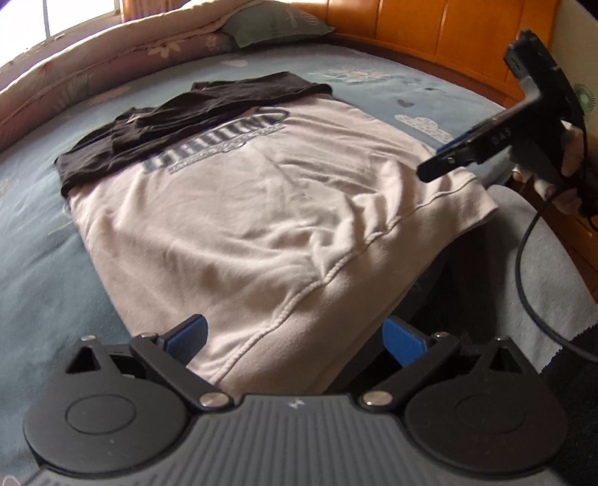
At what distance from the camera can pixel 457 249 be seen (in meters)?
0.33

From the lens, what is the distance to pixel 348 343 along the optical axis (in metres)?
0.18

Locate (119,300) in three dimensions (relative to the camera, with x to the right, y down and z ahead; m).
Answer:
(-0.129, 0.035, 0.172)

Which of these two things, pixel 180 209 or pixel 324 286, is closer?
pixel 324 286

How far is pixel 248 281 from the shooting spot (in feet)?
0.63

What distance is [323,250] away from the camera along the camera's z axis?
20.9 centimetres

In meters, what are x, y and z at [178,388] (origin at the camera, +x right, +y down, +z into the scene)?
(-0.030, 0.035, 0.060)

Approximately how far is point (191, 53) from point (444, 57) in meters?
0.89

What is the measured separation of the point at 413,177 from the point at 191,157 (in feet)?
0.89

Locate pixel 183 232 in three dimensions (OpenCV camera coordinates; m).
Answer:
(-0.100, -0.018, 0.233)

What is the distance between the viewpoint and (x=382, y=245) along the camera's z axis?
220 mm

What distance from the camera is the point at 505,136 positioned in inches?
5.89

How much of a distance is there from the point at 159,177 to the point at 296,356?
0.837 ft

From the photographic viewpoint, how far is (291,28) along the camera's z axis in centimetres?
82.6

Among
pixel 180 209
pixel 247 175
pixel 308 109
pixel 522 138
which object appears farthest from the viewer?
pixel 308 109

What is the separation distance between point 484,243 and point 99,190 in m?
0.48

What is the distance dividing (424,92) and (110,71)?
0.97m

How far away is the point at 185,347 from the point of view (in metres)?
0.10

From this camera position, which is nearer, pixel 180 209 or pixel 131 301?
pixel 131 301

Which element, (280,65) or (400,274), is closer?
(400,274)

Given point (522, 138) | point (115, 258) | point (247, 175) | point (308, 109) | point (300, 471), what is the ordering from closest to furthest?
point (300, 471) < point (522, 138) < point (115, 258) < point (247, 175) < point (308, 109)

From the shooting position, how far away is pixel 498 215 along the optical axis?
0.29 meters

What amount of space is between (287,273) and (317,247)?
3.6 centimetres
